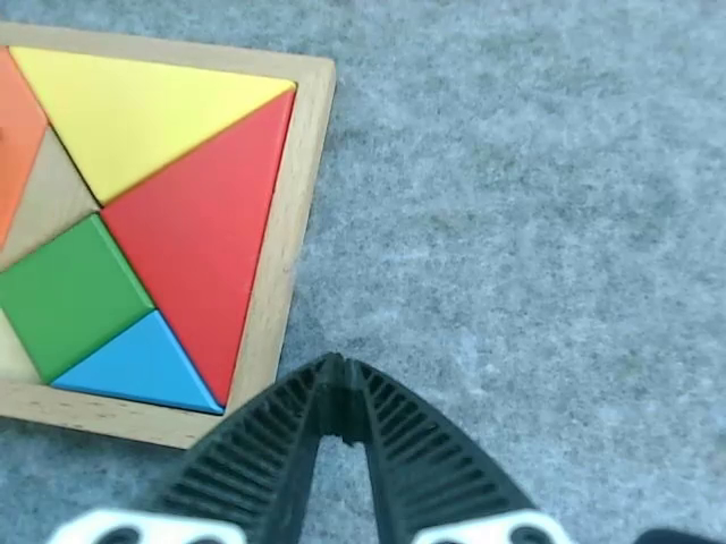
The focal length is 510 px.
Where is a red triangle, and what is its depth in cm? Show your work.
Position in the image: (187, 229)
Opposite edges: (101, 214), (260, 249)
Apparent size = sqrt((260 - 101)^2 + (249 - 214)^2) = 163 px
Physical size: about 4.7 cm
Distance = focal length * physical size / apparent size = 510 * 4.7 / 163 = 14.7 cm
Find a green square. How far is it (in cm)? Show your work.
Position in the image: (74, 294)
Opposite edges: (17, 332), (126, 261)
Apparent size = sqrt((126 - 17)^2 + (332 - 261)^2) = 130 px
Physical size: about 3.4 cm
Distance = focal length * physical size / apparent size = 510 * 3.4 / 130 = 13.3 cm
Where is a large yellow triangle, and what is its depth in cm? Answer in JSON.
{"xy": [125, 116], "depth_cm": 15.4}
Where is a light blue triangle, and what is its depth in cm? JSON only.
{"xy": [144, 367], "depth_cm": 13.5}
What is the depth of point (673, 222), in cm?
15.0
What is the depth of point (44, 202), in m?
0.147
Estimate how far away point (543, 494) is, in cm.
13.3
